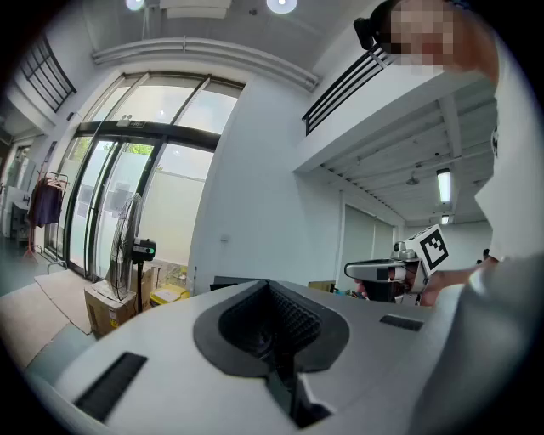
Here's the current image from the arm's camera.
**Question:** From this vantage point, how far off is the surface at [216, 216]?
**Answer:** Approx. 145 centimetres

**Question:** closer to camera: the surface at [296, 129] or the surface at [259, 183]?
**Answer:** The surface at [259, 183]

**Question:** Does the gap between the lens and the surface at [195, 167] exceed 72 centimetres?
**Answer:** Yes

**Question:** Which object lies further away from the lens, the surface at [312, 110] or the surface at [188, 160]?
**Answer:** The surface at [312, 110]

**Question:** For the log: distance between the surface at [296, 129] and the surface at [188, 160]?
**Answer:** Approx. 190 centimetres

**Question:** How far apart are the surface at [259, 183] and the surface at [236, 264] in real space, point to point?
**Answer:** Approx. 109 centimetres

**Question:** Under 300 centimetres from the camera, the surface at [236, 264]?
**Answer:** Yes

